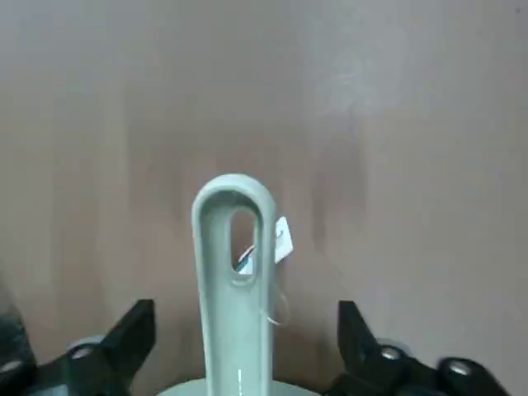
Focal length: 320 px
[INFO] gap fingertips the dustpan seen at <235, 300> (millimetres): 7
